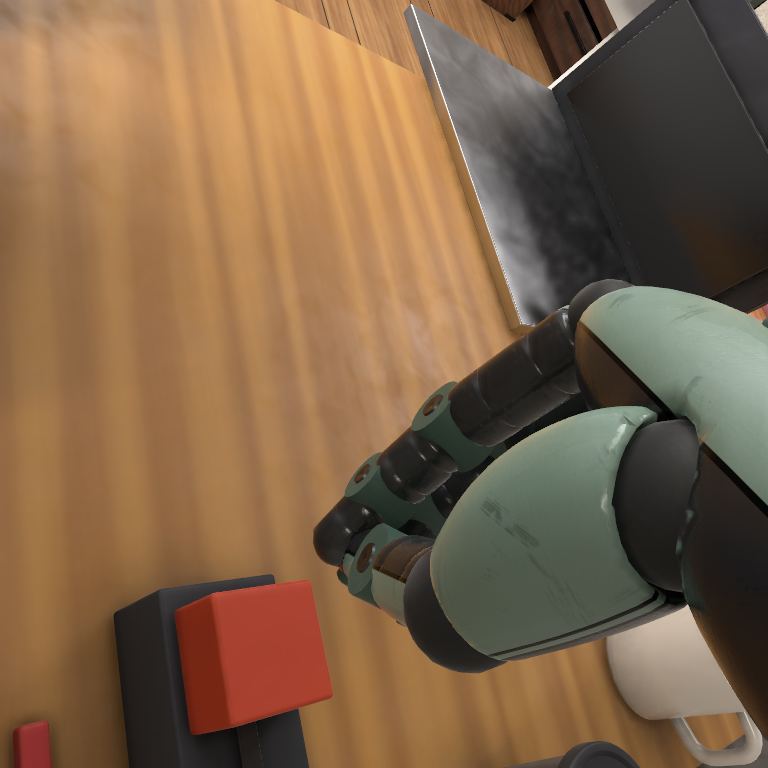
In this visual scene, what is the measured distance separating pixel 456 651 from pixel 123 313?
360 mm

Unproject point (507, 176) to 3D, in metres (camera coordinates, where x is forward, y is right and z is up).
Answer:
(0.797, 0.137, 0.231)

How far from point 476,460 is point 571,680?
0.46 meters

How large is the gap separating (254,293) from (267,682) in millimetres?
274

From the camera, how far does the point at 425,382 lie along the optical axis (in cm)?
56.9

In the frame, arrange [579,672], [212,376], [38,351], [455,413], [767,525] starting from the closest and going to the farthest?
[767,525] → [455,413] → [38,351] → [212,376] → [579,672]

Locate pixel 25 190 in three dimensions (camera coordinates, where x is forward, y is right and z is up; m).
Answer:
(0.403, -0.202, 0.109)

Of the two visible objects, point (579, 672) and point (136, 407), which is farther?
point (579, 672)

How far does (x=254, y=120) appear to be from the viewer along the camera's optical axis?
566 mm

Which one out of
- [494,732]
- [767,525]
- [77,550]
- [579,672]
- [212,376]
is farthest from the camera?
[579,672]

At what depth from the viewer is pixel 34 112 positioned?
0.43 metres

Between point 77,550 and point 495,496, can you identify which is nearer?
point 495,496

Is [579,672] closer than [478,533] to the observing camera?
No

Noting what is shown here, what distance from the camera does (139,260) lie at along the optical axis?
1.427 feet

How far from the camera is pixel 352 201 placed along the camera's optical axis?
608mm

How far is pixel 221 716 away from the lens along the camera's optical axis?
0.894 ft

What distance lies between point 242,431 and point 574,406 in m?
0.32

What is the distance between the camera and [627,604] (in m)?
0.08

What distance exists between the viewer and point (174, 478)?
1.276 ft

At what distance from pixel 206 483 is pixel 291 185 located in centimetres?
26.8

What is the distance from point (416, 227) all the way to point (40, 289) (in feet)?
1.18

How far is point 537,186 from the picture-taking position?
33.09 inches

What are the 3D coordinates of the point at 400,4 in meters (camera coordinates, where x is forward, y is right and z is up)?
(2.711, 0.062, 1.436)
